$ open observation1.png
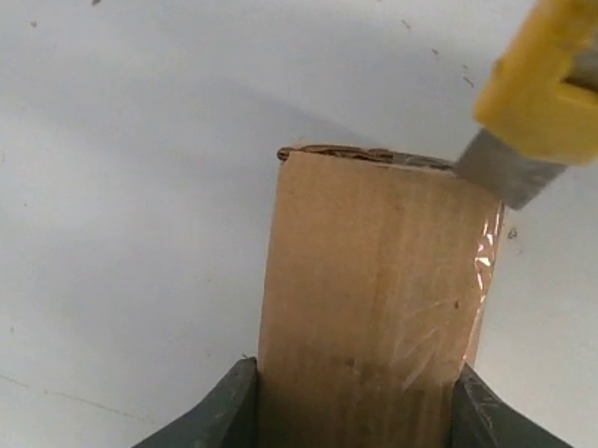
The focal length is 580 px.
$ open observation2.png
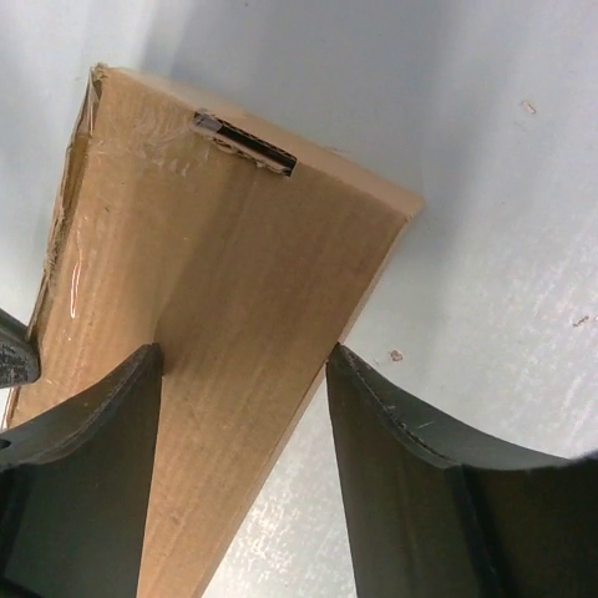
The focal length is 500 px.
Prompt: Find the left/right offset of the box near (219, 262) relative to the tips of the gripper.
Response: left 0.5 cm

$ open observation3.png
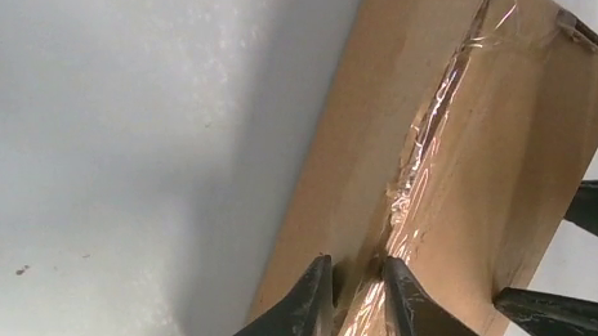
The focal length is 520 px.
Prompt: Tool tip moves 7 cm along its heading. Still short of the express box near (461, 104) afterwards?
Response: no

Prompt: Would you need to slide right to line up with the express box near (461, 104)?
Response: yes

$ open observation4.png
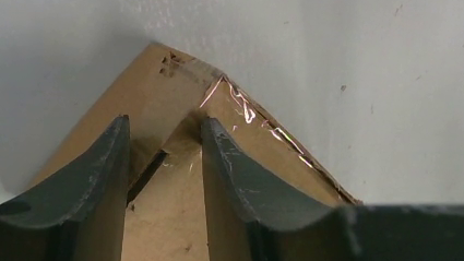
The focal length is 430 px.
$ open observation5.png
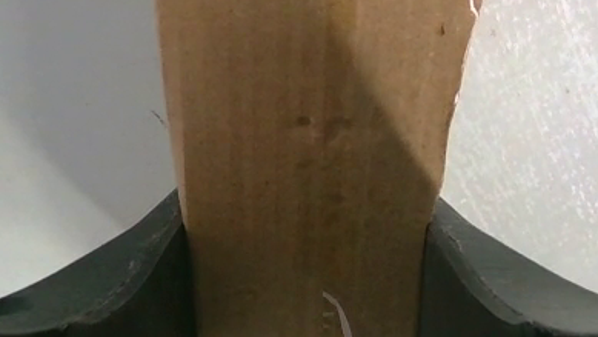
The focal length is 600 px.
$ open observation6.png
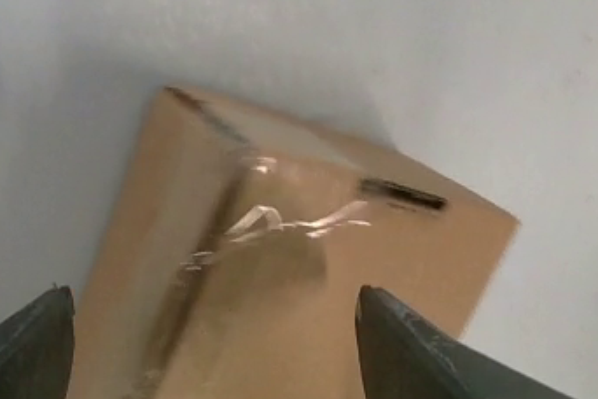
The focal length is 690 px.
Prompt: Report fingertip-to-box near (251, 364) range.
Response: around 2.0 cm

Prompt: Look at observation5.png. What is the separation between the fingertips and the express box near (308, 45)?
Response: around 6.3 cm

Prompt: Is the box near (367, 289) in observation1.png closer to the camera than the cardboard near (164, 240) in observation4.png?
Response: yes

